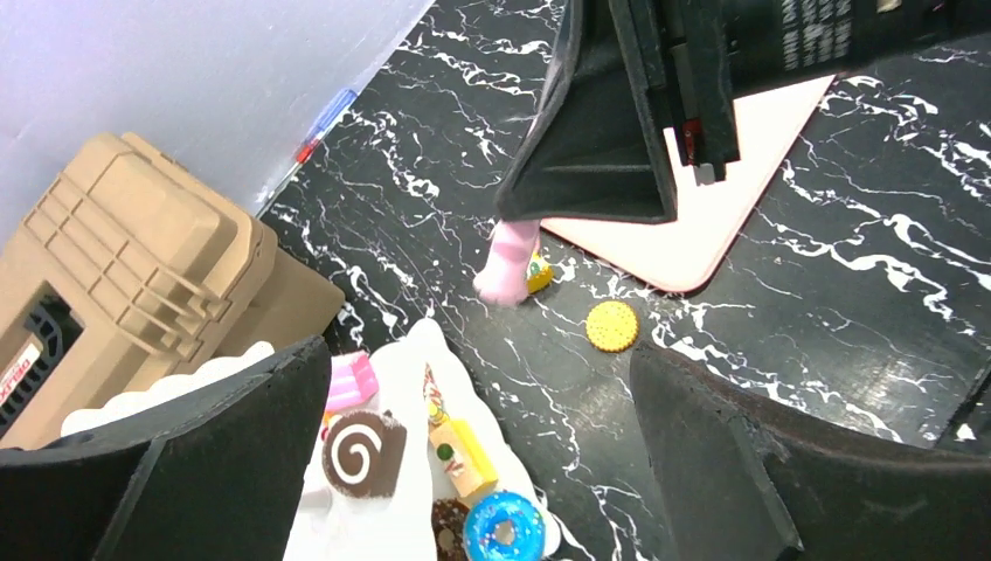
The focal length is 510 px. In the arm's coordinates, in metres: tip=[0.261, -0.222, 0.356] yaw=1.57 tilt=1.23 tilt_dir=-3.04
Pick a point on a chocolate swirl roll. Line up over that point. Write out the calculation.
Chocolate swirl roll: pixel (366, 435)
Where the gripper would land: (589, 425)
Gap right in the picture ≈ -0.136 m
Gap up in the picture ≈ -0.014 m
Picture right, in the arm's axes = (cos(yaw), sin(yaw)) = (cos(1.57), sin(1.57)) = (0.001, 1.000)
Picture up, in the arm's axes = (-sin(yaw), cos(yaw)) = (-1.000, 0.001)
Move = gap right × picture right + gap up × picture up = -0.136 × (0.001, 1.000) + (-0.014) × (-1.000, 0.001) = (0.014, -0.136) m
Target = tip + move = (0.261, -0.222) + (0.014, -0.136) = (0.275, -0.358) m
Distance to move = √(0.014² + (-0.136)²) = 0.137 m
Lined up before moving (within 0.02 m)? 0.137 ≥ 0.02, so no
